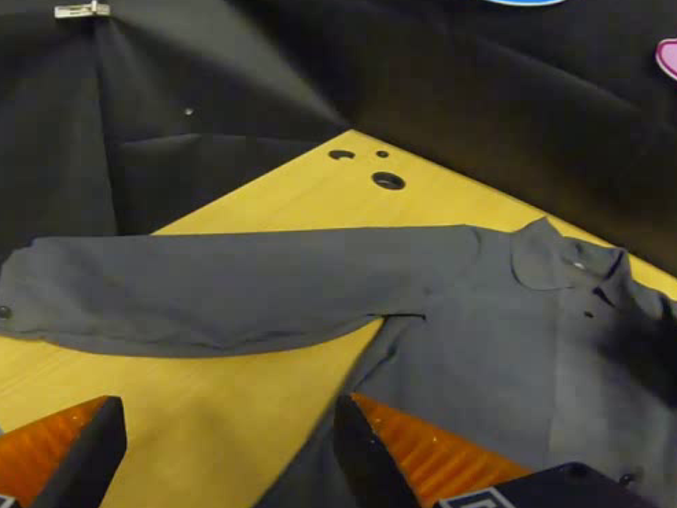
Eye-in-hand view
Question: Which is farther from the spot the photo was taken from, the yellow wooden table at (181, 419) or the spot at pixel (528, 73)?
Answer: the spot at pixel (528, 73)

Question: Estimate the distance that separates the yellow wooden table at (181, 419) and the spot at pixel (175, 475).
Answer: 5.1 cm

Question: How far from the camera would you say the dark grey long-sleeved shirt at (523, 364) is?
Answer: 39.7 cm

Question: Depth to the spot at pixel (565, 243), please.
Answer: 57.4 cm

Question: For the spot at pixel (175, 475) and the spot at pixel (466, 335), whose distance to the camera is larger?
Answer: the spot at pixel (466, 335)

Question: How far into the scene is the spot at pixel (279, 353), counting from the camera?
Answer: 36.2 cm

